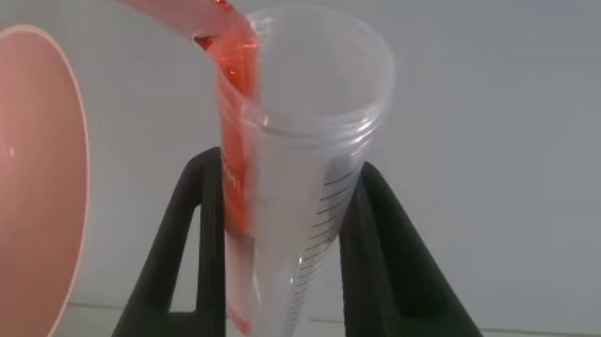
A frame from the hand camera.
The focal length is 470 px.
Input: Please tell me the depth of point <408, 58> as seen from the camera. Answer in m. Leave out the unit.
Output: 0.304
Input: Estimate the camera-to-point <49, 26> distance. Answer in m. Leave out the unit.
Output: 0.267
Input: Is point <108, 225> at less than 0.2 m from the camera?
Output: No.
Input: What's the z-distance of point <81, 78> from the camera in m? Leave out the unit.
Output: 0.285
